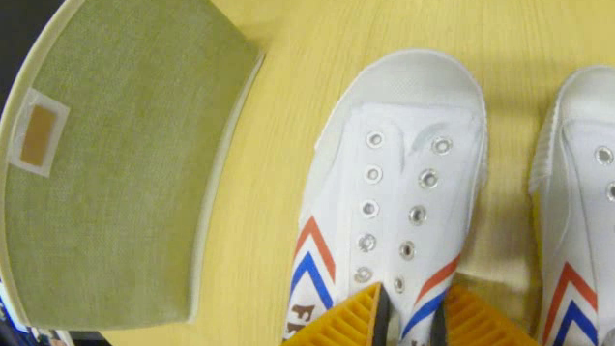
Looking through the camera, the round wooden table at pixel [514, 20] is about 0.16m away.
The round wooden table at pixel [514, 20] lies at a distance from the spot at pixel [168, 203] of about 0.30m.
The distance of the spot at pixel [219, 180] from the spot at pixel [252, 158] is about 0.04m.
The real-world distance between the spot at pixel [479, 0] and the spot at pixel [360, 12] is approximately 0.10m.
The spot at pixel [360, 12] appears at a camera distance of 0.23m.
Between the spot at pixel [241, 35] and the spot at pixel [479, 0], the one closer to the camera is the spot at pixel [479, 0].
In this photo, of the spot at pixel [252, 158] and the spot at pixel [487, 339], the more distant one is the spot at pixel [252, 158].
